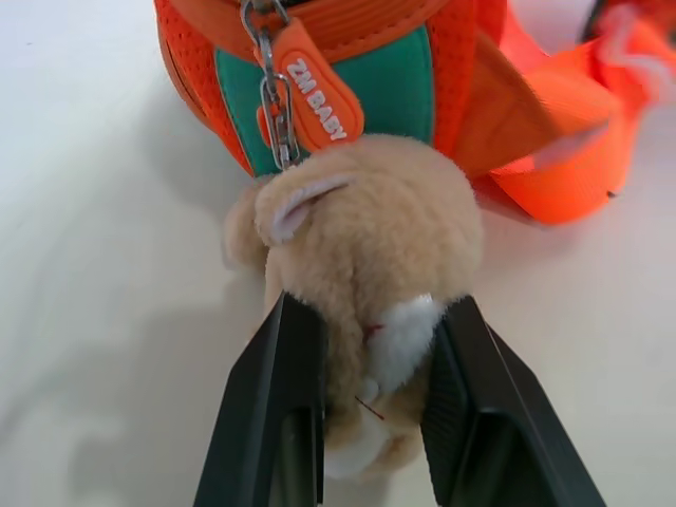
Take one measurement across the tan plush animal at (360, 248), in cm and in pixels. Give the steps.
Real span ≈ 5.0 cm
Edges: (316, 153), (427, 392)
Apparent span = √((427 − 316)² + (392 − 153)²) = 264 px
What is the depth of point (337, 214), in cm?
7.4
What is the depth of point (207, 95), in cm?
11.5
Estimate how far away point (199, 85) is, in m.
0.12
